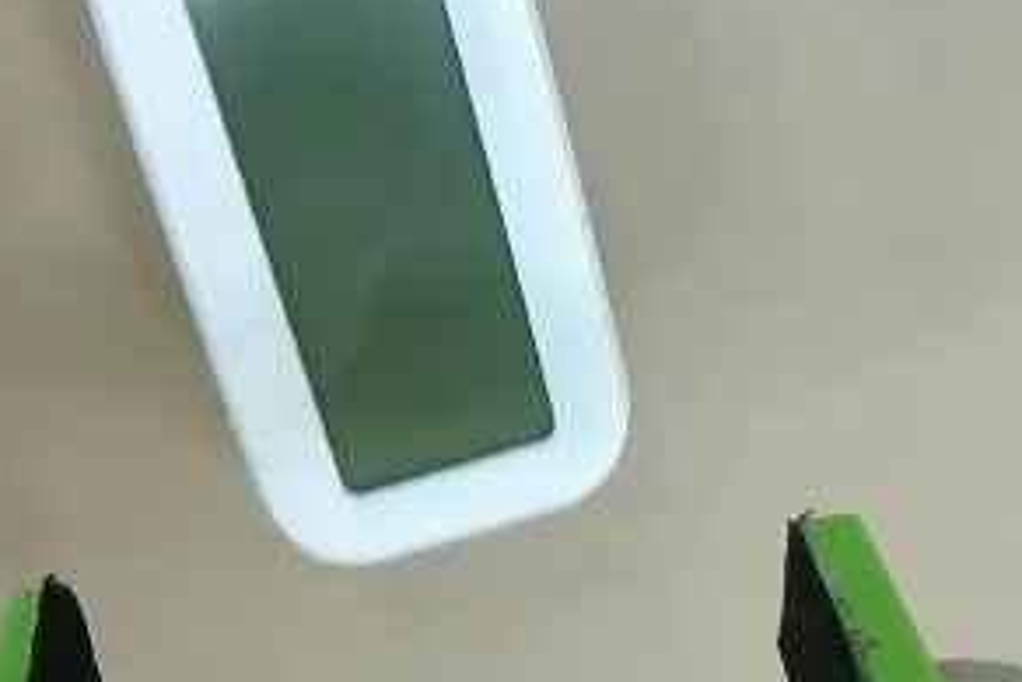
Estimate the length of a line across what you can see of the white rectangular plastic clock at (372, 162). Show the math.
Real size ≈ 6.9 cm
Edge pixels: (164, 221), (559, 111)
Size in pixels = √((559 − 164)² + (221 − 111)²) = 410 px
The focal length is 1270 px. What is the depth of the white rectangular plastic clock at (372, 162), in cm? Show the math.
Depth = focal length × real size ÷ size in pixels = 1270 × 6.9 ÷ 410 = 21.4 cm
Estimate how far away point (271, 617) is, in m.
0.289
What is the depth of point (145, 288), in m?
0.264
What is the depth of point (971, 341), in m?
0.284
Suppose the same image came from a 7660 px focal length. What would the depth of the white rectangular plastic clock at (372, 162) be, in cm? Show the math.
Depth = focal length × real size ÷ size in pixels = 7660 × 6.9 ÷ 410 = 128.9 cm
